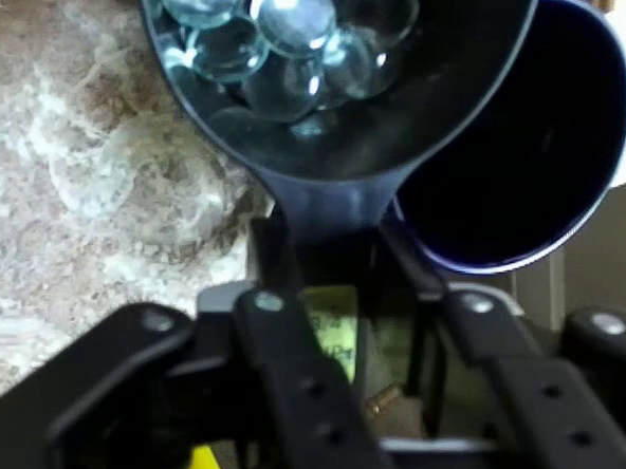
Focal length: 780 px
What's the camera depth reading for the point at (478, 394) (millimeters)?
110 millimeters
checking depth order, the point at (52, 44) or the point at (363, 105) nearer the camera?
the point at (363, 105)
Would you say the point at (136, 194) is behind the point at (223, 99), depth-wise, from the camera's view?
yep
